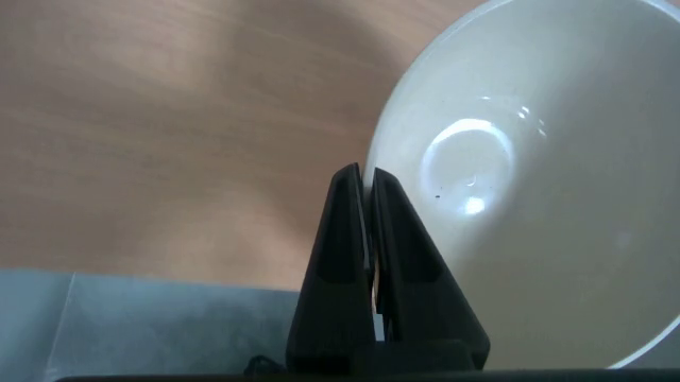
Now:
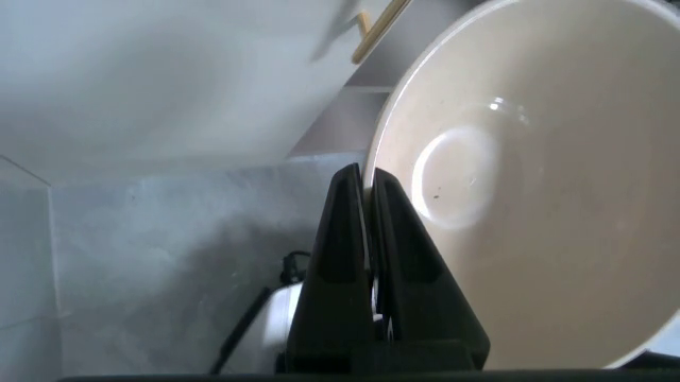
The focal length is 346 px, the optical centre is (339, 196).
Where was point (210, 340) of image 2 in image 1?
out of view
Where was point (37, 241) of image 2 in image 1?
[51, 304]
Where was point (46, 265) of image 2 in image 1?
[50, 324]
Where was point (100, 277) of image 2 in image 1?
[91, 341]
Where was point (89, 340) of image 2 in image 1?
out of view
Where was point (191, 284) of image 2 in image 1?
[165, 366]
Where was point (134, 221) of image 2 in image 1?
[136, 297]
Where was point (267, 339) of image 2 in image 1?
out of view
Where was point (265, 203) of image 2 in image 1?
[253, 303]
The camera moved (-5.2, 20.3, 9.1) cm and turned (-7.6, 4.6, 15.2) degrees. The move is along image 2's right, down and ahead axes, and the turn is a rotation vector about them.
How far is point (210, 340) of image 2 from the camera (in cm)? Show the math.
Same point in image 1: out of view, so can't triangulate
Estimated depth ≈ 72.0 cm
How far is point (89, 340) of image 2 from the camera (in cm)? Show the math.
Same point in image 1: out of view, so can't triangulate
Estimated depth ≈ 63.5 cm
